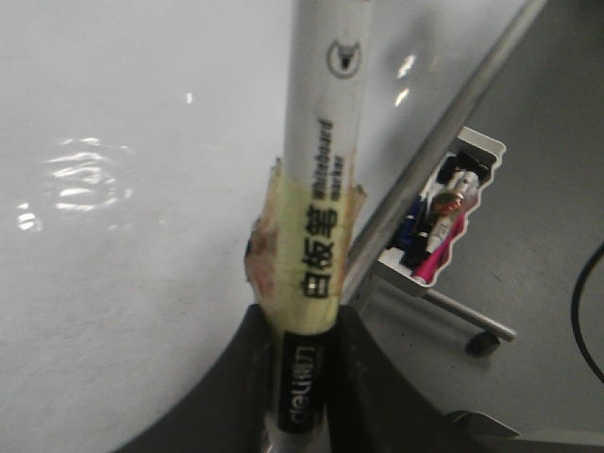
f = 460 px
The point at 405,88 has a depth from the camera of 31.0cm.
The point at 159,202 has a depth from the camera of 19.4cm.
The point at 363,384 has a depth from the camera of 7.9cm.
